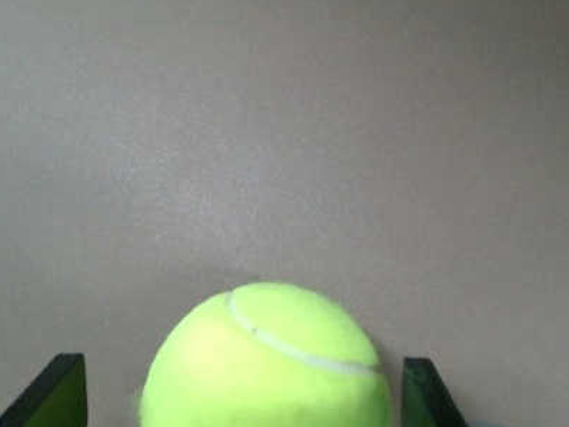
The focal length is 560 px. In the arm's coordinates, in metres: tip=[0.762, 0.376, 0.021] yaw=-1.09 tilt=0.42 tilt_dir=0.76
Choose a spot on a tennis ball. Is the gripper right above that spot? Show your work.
Tennis ball: at (263, 404)
Where the gripper would land: (248, 371)
Error right in the picture ≈ 0.008 m
Error up in the picture ≈ -0.006 m
Picture right, in the arm's axes = (cos(yaw), sin(yaw)) = (cos(-1.09), sin(-1.09)) = (0.462, -0.887)
Picture up, in the arm's axes = (-sin(yaw), cos(yaw)) = (0.887, 0.462)
Move = error right · picture right + error up · picture up = 0.008 · (0.462, -0.887) + (-0.006) · (0.887, 0.462) = (-0.002, -0.010) m
New position = tip + move = (0.762, 0.376) + (-0.002, -0.010) = (0.760, 0.366) m
Length of the move = √((-0.002)² + (-0.010)²) = 0.010 m
Lined up (within 0.02 m)? 0.010 < 0.02, so yes
